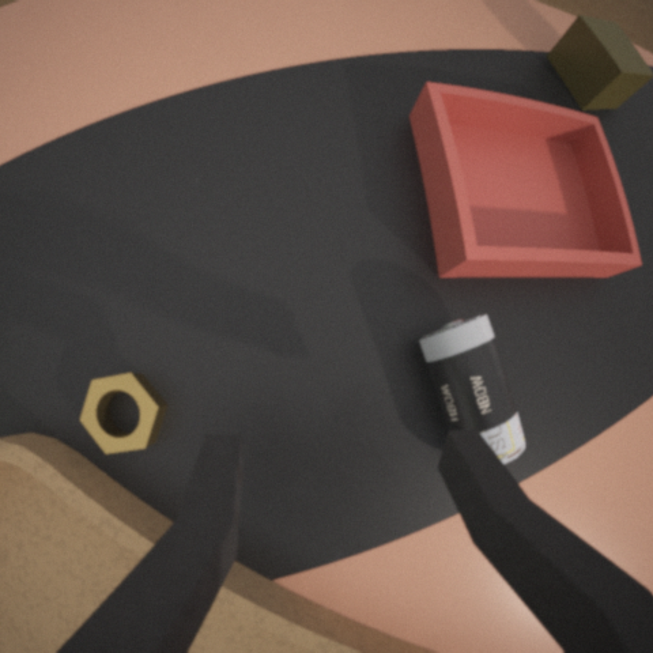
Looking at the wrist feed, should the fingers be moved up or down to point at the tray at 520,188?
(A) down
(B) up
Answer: B
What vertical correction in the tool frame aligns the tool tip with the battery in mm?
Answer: 8 millimetres up.
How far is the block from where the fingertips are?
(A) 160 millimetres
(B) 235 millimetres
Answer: B
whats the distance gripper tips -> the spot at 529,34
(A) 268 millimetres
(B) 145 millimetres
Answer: A
